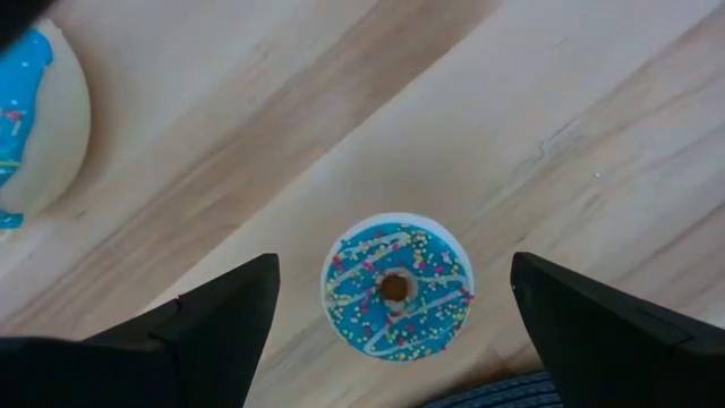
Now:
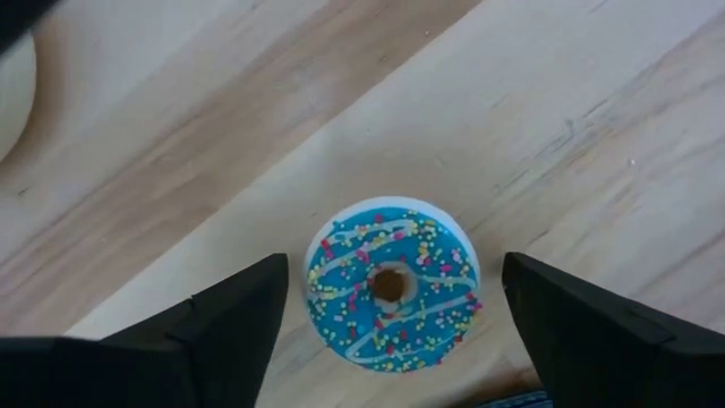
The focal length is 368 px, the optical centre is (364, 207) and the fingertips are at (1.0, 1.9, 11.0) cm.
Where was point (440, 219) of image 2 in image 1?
[430, 228]
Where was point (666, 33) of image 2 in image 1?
[624, 61]
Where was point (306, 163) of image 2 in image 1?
[316, 184]
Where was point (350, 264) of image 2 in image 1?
[359, 274]
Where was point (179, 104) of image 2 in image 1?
[205, 138]
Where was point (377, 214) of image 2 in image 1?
[377, 230]
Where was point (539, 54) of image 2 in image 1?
[512, 84]
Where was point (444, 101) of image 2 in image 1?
[432, 127]
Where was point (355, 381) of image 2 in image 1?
[365, 371]
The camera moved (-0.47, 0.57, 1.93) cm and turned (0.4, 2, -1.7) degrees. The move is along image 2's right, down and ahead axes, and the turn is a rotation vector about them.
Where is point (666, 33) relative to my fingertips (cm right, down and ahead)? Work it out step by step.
In image 1: (624, 61)
Lens distortion: small
With the camera's turn undone = (624, 61) rotated by (-0.4, -2, 1.7) degrees = (609, 75)
Shift in x = 609 - 666 = -57 px
Pixels from centre = 609 - 364 = 245 px
Depth = (focal length × move right - pixels from centre × move ahead) / shift = (368 × (-0.47) - 245 × 1.93) / (-57) = (-172.96 - 472.85) / (-57) = -645.81 / (-57) = 11.3 cm
Right of the camera = (x - centre x) × depth / focal length = (666 - 364) × 11.3 / 368 = 9.3 cm
Down from the camera = (y - centre y) × depth / focal length = (33 - 207) × 11.3 / 368 = -5.3 cm
Offset = (right, down, depth) - fingertips = (9.3, -5.3, 11.3) - (1.0, 1.9, 11.0) = (8.3, -7.2, 0.3) cm
Would the fingertips close on that exact spot? no
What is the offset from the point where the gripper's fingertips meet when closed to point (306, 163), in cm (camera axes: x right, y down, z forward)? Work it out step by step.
In image 1: (316, 184)
Lens distortion: small
With the camera's turn undone = (316, 184) rotated by (-0.4, -2, 1.7) degrees = (304, 185)
Shift in y = 185 - 163 = 22 px
Pixels from centre = 185 - 207 = -22 px
Depth = (focal length × move down - pixels from centre × move ahead) / shift = (368 × 0.57 - (-22) × 1.93) / 22 = (209.76 - (-42.46)) / 22 = 252.22 / 22 = 11.5 cm
Right of the camera = (x - centre x) × depth / focal length = (306 - 364) × 11.5 / 368 = -1.8 cm
Down from the camera = (y - centre y) × depth / focal length = (163 - 207) × 11.5 / 368 = -1.4 cm
Offset = (right, down, depth) - fingertips = (-1.8, -1.4, 11.5) - (1.0, 1.9, 11.0) = (-2.8, -3.3, 0.5) cm
Would the fingertips close on that exact spot? no
